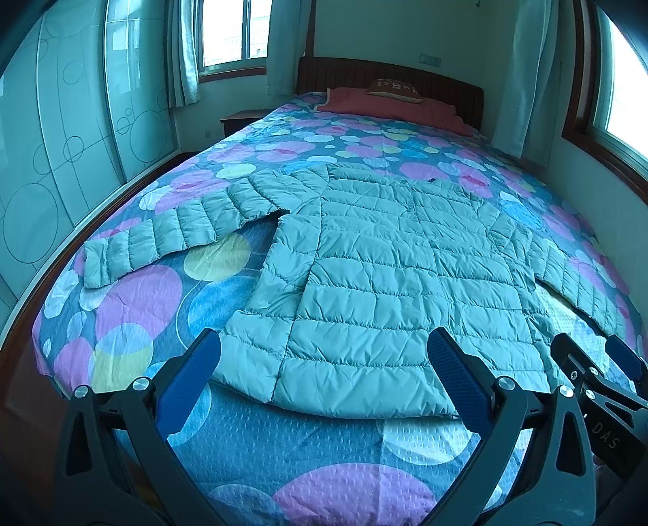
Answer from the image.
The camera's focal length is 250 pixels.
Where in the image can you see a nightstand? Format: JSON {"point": [239, 119]}
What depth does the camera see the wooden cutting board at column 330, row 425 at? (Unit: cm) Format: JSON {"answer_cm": null}
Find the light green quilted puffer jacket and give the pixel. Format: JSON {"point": [388, 266]}
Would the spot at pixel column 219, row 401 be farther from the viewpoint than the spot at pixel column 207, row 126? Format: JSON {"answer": false}
